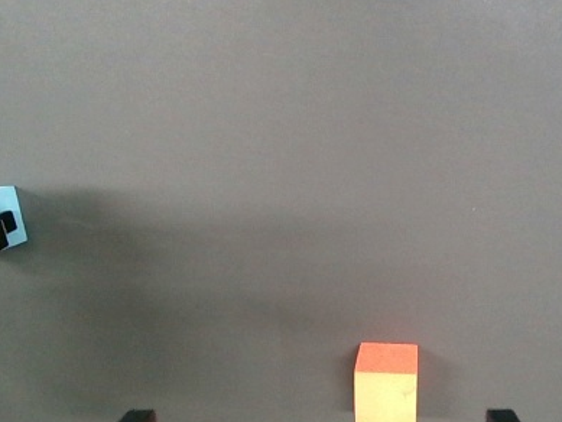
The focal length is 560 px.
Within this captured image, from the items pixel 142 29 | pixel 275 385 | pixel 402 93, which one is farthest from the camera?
pixel 275 385

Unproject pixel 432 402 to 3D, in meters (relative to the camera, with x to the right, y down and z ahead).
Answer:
(0.163, 0.206, 0.580)

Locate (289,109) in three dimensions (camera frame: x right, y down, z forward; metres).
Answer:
(0.010, -0.097, 0.541)

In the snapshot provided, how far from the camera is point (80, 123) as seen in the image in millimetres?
599

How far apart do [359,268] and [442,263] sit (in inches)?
3.32

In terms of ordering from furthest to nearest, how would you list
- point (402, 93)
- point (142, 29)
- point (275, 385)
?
point (275, 385)
point (142, 29)
point (402, 93)

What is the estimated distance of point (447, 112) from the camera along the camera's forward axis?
0.51 meters

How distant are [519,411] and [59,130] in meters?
0.56

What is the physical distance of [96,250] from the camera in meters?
0.63

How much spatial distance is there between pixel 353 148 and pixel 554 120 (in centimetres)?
18.6

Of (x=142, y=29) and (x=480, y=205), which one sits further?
(x=142, y=29)

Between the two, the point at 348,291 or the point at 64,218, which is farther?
the point at 64,218

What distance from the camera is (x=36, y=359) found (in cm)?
68.7

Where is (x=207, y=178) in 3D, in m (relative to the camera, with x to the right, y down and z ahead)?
(-0.073, -0.032, 0.580)

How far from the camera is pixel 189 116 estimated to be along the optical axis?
22.35 inches

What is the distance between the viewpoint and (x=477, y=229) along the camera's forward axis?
52.4 cm

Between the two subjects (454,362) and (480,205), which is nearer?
(480,205)

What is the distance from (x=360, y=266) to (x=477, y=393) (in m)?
0.19

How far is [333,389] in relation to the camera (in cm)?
60.4

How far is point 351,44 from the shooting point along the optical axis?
0.51 meters

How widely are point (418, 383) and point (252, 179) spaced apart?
277mm

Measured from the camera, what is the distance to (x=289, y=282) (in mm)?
586

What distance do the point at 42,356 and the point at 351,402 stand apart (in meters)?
0.37
